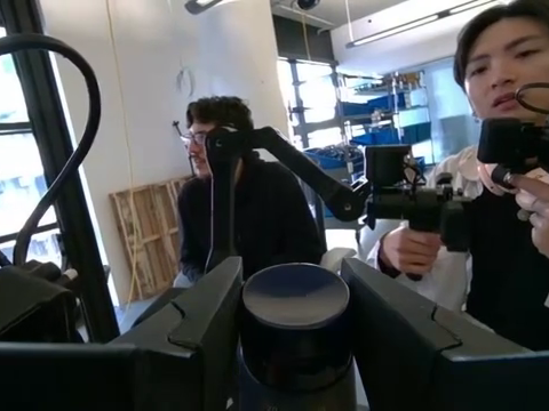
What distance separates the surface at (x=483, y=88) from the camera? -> 60.5 cm
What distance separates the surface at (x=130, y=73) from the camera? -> 337.1 cm
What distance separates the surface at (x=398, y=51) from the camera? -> 541.8 cm
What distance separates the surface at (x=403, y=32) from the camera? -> 535.7 cm
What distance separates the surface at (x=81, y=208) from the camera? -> 51.2 cm
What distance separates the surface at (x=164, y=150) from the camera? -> 363.0 cm
